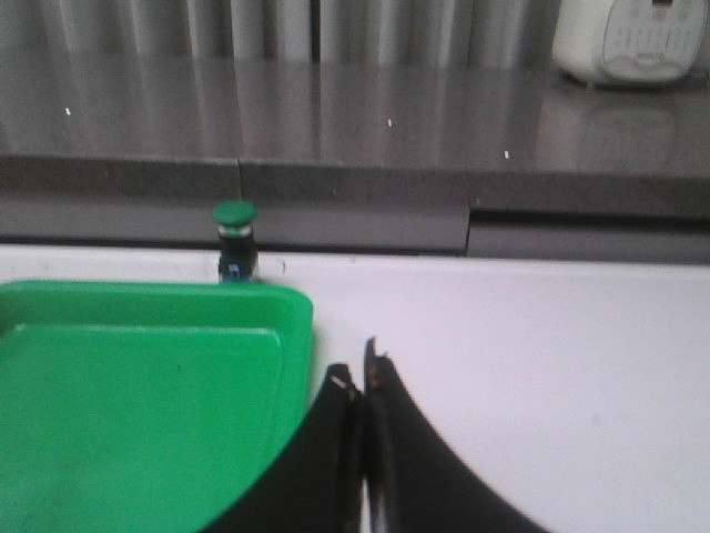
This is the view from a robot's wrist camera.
Prompt: How far away from the fingertips is the green button at column 230, row 213 (centimetres)? No need to be exact. Digits only.
Response: 36

